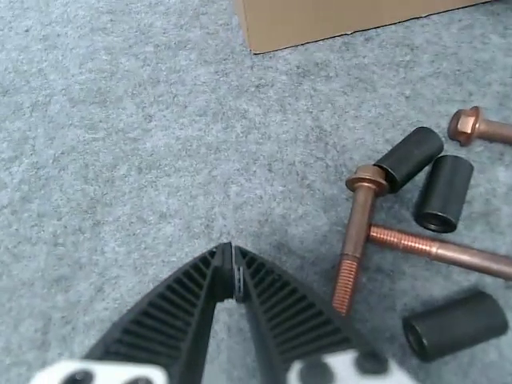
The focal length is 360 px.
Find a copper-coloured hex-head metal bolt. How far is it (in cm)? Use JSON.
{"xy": [366, 183], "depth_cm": 17.3}
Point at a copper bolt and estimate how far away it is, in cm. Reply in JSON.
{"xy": [493, 264], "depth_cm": 15.2}
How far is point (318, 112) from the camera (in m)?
0.21
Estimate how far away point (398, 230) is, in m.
0.17
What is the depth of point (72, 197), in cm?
20.3
